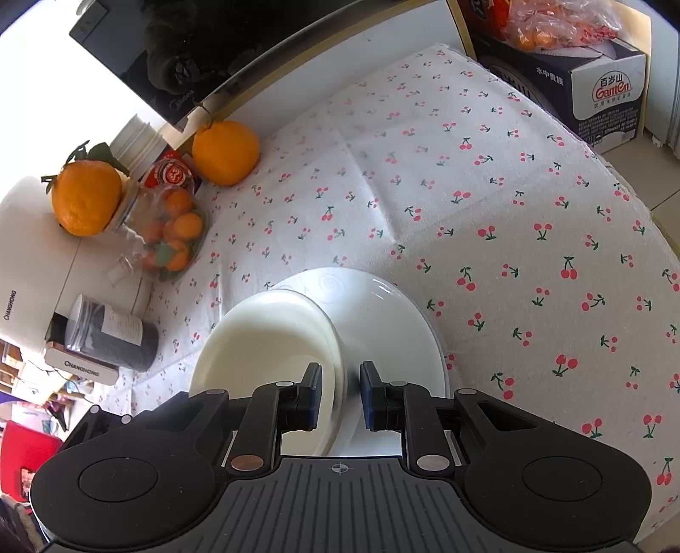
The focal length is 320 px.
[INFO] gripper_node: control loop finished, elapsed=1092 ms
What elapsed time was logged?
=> 1092 ms
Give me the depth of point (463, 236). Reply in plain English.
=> The distance from the camera to point (463, 236) is 225 millimeters.
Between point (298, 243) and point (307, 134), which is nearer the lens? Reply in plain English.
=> Of point (298, 243) and point (307, 134), the one nearer the lens is point (298, 243).
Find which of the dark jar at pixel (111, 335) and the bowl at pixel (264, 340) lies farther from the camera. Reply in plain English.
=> Of the dark jar at pixel (111, 335) and the bowl at pixel (264, 340), the camera is farther from the dark jar.
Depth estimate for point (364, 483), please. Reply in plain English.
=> The depth at point (364, 483) is 52 millimeters.
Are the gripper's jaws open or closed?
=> Slightly open
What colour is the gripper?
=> The gripper is black.
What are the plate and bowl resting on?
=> They are on a table covered with a pale cloth printed with small red cherries.
